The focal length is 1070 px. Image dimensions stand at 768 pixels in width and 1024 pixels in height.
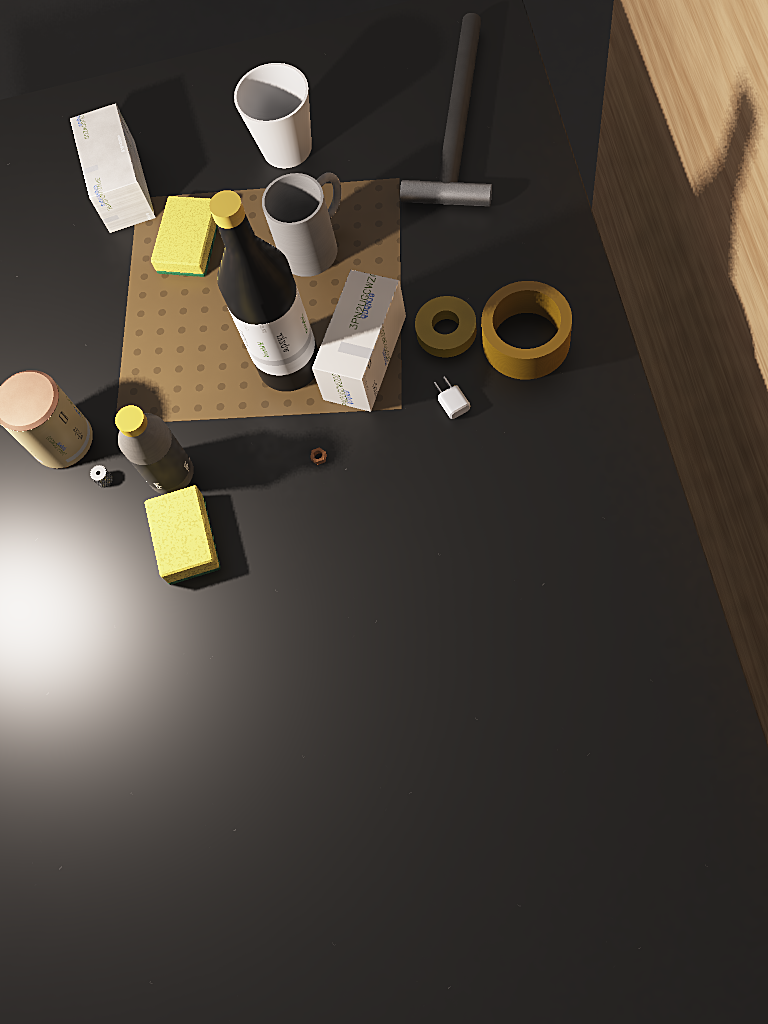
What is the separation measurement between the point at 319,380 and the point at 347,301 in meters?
0.094

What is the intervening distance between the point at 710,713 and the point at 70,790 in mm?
660

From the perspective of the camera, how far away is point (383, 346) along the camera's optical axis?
120.7 centimetres

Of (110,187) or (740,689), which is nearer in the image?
(740,689)

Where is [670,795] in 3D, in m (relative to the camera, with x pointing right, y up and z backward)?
(0.280, -0.277, -1.042)

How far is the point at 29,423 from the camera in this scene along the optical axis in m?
1.149

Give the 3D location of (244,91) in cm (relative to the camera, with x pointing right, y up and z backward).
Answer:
(-17.1, 51.7, -131.3)

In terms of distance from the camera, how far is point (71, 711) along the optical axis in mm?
1143

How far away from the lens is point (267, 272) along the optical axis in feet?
3.481

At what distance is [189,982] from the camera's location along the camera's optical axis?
1031mm

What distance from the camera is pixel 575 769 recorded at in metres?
1.061

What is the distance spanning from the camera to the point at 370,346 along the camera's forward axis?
1.172 metres

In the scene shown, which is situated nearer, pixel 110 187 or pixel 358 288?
pixel 358 288

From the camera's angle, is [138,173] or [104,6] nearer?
[138,173]

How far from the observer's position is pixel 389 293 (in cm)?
119.4

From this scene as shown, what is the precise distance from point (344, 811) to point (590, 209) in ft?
2.498

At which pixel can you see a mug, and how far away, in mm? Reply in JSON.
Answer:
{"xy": [310, 234], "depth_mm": 1234}

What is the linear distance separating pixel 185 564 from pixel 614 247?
1078mm
